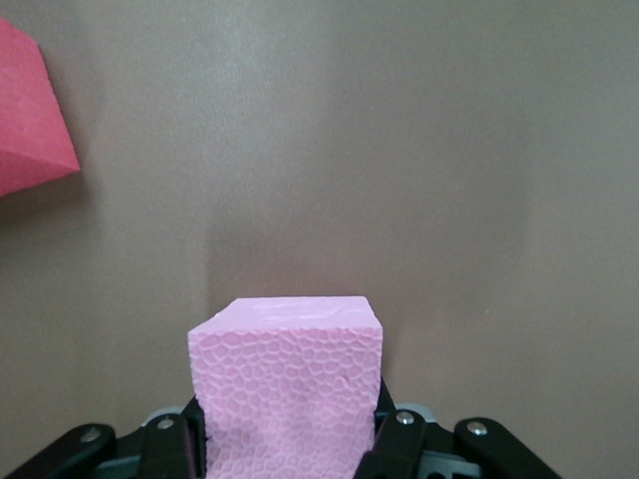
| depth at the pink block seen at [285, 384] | 11.7 cm |
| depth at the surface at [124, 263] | 17.9 cm |
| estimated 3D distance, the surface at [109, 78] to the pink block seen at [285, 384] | 15.8 cm |
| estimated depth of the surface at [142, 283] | 18.0 cm |
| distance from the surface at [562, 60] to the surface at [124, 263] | 22.5 cm |
